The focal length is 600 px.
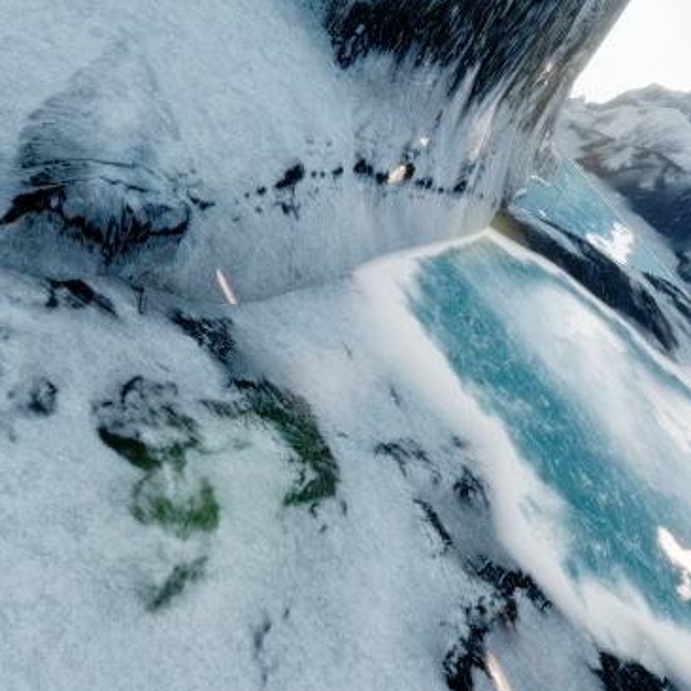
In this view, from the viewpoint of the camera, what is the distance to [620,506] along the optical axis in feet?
30.9

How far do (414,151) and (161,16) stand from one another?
4659 millimetres

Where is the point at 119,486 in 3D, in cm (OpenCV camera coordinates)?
(-131, 81, 388)

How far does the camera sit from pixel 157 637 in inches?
139

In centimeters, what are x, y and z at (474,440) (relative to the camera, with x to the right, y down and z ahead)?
(166, 116, 753)

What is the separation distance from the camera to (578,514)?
330 inches

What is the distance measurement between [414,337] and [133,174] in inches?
179

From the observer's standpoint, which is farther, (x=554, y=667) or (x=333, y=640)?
(x=554, y=667)

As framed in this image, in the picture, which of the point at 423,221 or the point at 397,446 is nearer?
the point at 397,446

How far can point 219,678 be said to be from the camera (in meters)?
3.62

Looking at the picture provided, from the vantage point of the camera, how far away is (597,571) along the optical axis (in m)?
7.70

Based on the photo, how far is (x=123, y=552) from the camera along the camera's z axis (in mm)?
3684

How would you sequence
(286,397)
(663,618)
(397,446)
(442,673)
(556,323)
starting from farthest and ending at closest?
(556,323) > (663,618) > (397,446) > (286,397) > (442,673)

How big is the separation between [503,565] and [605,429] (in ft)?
19.8

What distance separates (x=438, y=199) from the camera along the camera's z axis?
36.4ft

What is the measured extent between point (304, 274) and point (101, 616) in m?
4.53

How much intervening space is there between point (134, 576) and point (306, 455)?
68.1 inches

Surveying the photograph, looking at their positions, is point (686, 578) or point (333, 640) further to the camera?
point (686, 578)

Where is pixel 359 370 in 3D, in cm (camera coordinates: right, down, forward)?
(20, 26, 682)

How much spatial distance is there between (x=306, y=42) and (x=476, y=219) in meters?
6.26

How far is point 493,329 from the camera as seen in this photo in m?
10.8

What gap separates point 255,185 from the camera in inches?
261

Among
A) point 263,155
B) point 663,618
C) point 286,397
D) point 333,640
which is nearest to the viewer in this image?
point 333,640
